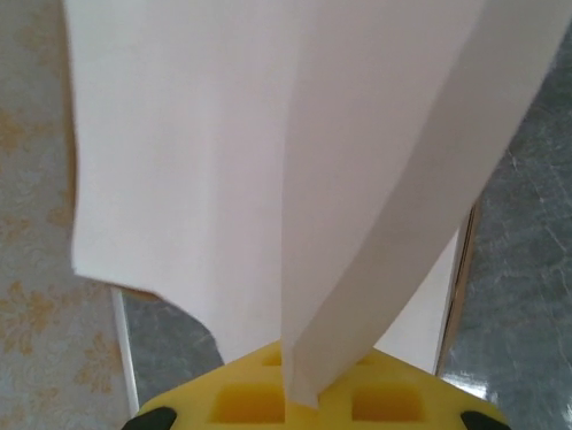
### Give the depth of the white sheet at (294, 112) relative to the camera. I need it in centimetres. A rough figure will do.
17 cm

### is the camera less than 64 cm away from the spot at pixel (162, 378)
yes

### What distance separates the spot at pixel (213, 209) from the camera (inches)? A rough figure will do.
8 in

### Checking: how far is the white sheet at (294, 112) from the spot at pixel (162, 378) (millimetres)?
254 mm

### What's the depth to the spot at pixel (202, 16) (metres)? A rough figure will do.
0.18 m

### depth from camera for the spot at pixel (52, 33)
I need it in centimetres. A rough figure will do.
37 cm

